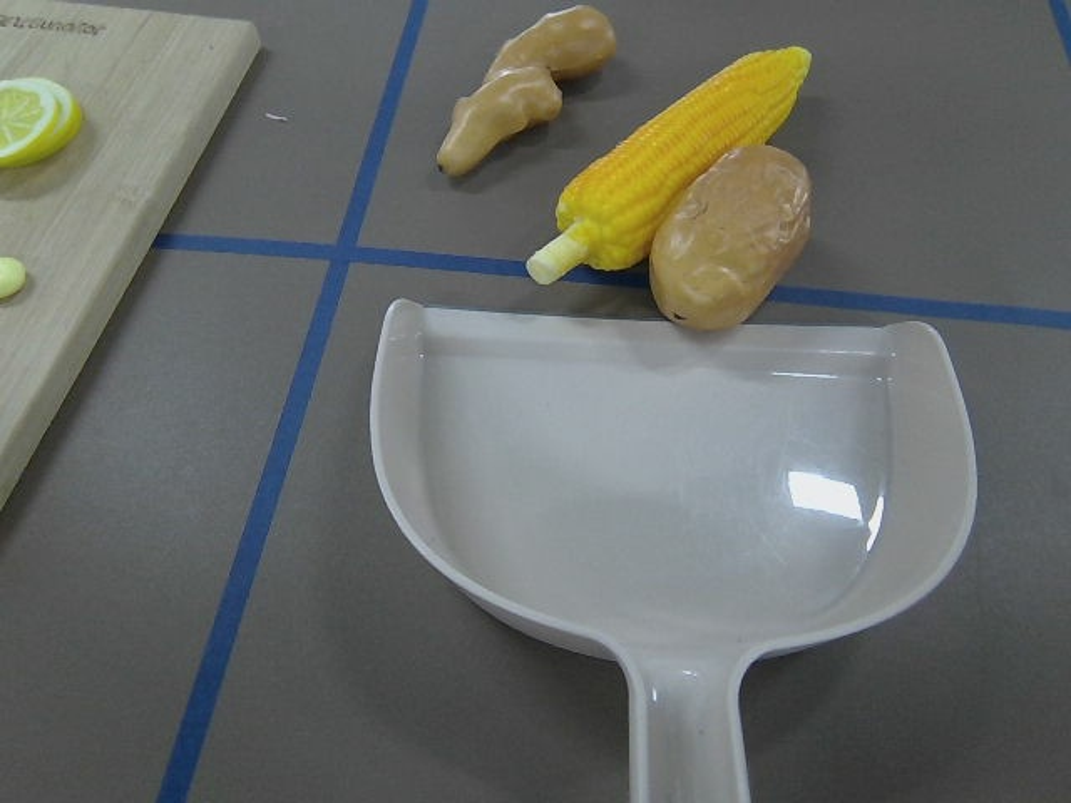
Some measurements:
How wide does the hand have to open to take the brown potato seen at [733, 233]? 0.055 m
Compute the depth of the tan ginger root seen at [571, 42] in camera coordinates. 0.421 m
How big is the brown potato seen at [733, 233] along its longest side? 0.088 m
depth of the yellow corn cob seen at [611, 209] 0.338 m
